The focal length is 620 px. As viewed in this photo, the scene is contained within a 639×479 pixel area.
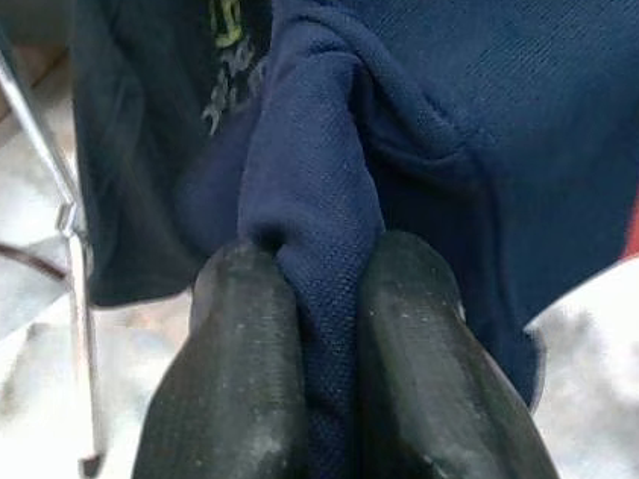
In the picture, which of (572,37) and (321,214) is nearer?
(321,214)

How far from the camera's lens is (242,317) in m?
0.066

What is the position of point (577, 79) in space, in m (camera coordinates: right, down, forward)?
(0.045, -0.028, 0.111)

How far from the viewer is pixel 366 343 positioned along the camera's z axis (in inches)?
2.72

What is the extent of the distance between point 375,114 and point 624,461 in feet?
2.709

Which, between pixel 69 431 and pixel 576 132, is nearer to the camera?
pixel 576 132

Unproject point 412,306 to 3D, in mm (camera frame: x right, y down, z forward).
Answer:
(10, 7, 68)

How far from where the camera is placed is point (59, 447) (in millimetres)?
839

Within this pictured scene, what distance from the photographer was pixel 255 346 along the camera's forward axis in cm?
6.3

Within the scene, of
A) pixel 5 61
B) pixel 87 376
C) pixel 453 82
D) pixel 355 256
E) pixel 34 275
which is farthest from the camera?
pixel 34 275

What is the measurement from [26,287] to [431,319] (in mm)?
1100

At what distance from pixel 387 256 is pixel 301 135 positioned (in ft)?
0.071

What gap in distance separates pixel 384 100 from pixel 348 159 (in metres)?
0.018

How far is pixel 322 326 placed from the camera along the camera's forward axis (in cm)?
7.3

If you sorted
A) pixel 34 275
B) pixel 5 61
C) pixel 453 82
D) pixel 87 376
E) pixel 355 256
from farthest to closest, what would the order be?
pixel 34 275 → pixel 87 376 → pixel 5 61 → pixel 453 82 → pixel 355 256

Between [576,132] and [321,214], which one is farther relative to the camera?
[576,132]

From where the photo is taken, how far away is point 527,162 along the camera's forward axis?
4.24 inches

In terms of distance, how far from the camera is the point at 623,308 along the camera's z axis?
3.043 ft

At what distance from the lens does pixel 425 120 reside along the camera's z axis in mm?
97

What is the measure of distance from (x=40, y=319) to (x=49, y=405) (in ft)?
0.535

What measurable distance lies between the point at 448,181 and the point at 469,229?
1.1 cm

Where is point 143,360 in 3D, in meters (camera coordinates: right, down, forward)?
(-0.265, 0.182, 0.911)

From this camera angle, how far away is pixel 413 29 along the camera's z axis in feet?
0.360
